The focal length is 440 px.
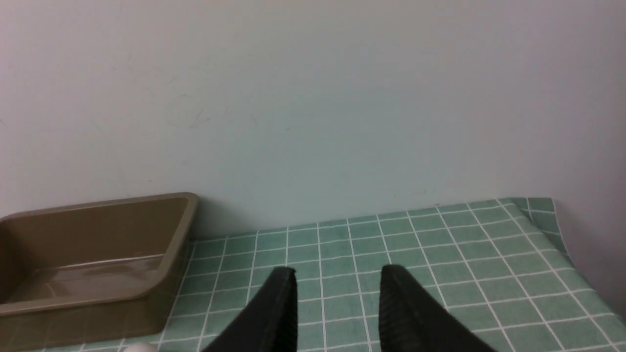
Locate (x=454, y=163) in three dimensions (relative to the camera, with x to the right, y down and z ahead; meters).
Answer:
(0.206, -0.032, 0.695)

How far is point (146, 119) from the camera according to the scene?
2.086ft

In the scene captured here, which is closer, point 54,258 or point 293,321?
point 293,321

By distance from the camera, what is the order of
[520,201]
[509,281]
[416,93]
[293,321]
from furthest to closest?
[520,201]
[416,93]
[509,281]
[293,321]

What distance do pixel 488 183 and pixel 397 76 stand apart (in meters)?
0.239

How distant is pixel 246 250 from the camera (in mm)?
690

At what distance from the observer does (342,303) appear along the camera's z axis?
1.830 ft

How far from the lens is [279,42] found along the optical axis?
59.2 centimetres

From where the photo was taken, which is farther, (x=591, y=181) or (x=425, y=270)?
(x=591, y=181)

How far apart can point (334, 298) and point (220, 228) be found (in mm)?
257

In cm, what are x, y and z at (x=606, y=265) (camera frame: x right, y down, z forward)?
(51.8, 14.9, 81.2)

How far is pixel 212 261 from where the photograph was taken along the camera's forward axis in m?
0.673

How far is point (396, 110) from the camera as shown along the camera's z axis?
0.646 m

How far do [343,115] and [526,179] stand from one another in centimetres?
31.8

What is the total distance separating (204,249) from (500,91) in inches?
19.99

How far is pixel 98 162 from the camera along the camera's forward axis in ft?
2.184

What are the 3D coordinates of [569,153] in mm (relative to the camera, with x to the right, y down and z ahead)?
(385, -48, 696)

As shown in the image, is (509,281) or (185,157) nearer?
(509,281)

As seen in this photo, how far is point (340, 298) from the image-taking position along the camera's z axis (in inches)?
22.28

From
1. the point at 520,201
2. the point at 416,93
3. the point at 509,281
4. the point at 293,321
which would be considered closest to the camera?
the point at 293,321

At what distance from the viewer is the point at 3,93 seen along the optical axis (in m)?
0.609

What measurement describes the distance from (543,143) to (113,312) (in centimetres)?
63.9

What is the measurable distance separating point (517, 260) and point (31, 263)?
0.724 m
